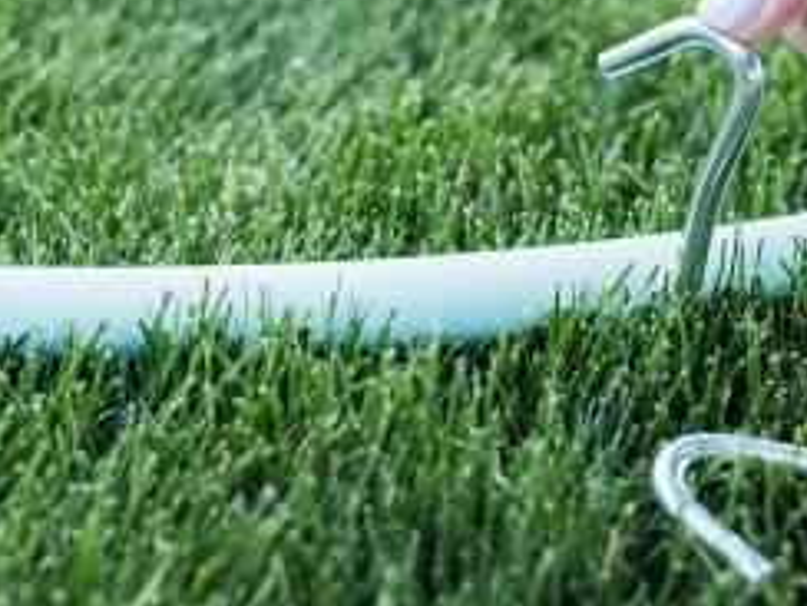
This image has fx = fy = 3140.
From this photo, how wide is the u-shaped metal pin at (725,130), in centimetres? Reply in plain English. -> Somewhere near 3.5 centimetres.
